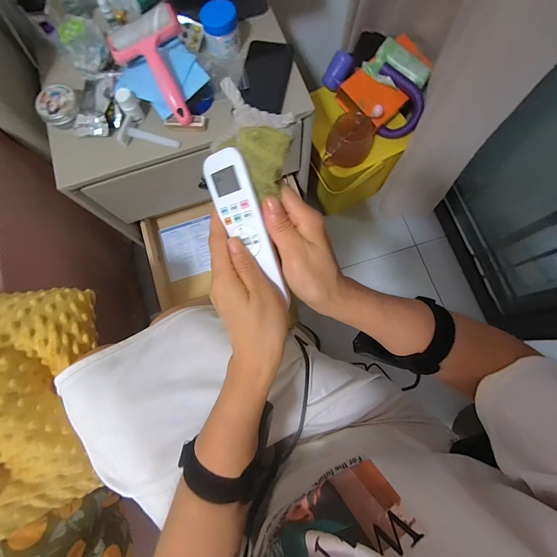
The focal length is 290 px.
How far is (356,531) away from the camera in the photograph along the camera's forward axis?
0.785 feet

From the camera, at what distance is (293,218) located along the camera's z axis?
239 mm

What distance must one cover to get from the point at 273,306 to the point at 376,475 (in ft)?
0.632

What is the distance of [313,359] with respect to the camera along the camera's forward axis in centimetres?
40.9

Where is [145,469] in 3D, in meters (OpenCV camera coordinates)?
(-0.152, 0.217, 0.329)

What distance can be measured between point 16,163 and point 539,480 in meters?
0.824

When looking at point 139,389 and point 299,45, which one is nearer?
point 139,389

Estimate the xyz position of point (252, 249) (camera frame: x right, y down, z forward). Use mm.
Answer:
(-22, -25, 250)

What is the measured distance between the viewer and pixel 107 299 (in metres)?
0.735

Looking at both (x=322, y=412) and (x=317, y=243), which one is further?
(x=322, y=412)

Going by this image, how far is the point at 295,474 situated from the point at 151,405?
0.192 m

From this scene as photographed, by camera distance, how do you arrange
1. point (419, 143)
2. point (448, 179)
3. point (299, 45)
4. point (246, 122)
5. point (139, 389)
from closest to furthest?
point (246, 122)
point (139, 389)
point (419, 143)
point (448, 179)
point (299, 45)

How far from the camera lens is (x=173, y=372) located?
0.362 meters

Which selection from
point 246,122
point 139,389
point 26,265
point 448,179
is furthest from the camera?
point 448,179

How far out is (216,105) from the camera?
49.6 cm

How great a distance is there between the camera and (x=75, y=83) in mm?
515

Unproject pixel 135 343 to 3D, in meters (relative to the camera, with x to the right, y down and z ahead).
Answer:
(-0.186, 0.085, 0.375)

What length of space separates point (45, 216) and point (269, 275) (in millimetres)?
588

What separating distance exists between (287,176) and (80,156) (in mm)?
427

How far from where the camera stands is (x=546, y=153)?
748 mm

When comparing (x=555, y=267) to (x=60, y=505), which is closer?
(x=60, y=505)

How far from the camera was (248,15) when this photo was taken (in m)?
0.550

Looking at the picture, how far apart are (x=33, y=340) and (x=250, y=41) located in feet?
1.922
